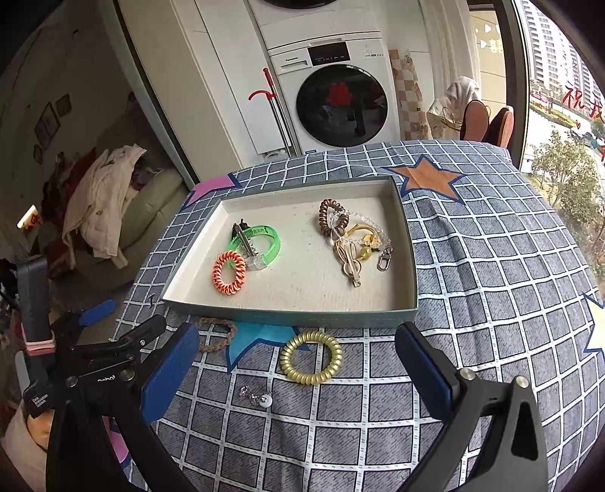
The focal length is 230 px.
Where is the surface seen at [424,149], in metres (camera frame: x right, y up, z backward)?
(0.260, 0.222, -0.385)

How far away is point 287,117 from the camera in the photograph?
1109mm

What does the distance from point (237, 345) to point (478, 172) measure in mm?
466

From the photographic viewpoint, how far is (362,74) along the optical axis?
873mm

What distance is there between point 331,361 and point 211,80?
3.847ft

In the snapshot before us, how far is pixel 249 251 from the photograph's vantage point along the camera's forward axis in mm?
302

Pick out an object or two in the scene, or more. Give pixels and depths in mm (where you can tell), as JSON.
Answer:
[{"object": "shallow tray", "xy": [287, 316], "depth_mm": 205}, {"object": "brown coil tie", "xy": [331, 214]}, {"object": "green bangle", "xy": [270, 242]}, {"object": "checked tablecloth", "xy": [492, 265], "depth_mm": 193}, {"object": "orange coil tie", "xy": [229, 273]}, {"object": "washing machine", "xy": [333, 91], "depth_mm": 961}]

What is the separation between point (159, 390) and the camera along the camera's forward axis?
0.06 m

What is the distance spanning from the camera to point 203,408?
0.19m

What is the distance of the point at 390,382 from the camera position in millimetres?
164

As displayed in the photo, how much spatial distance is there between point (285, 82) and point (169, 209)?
87.6cm

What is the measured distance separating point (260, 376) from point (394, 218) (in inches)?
9.59

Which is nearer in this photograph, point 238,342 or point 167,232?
point 238,342

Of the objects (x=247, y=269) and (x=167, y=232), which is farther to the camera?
(x=167, y=232)

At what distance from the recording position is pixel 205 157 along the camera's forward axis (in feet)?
3.34

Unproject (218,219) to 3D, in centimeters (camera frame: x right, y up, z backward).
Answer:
(-13.5, 6.7, -38.2)

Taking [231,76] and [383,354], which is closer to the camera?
[383,354]

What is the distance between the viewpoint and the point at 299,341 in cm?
20.8
